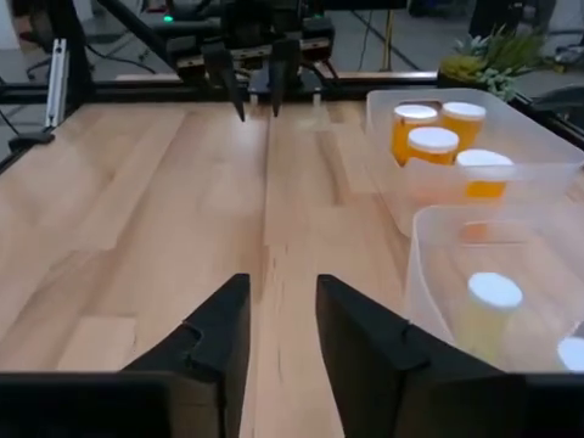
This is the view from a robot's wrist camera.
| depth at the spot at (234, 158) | 50.0 cm |
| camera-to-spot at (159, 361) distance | 5.8 cm |
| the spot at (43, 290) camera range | 29.5 cm |
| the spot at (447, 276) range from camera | 33.7 cm |
